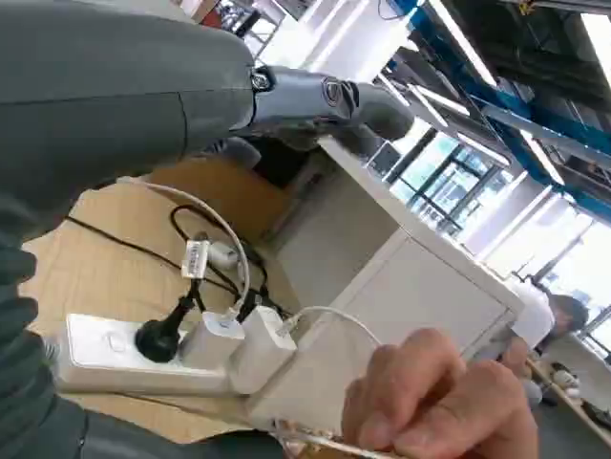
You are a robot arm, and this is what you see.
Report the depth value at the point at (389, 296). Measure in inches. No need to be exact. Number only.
14

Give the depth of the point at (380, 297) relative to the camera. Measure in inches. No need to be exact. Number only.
14

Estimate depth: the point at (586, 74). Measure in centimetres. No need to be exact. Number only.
305

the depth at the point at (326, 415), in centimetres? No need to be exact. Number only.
41

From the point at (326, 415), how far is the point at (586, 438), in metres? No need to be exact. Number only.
2.06

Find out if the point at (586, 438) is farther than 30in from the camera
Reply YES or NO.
YES

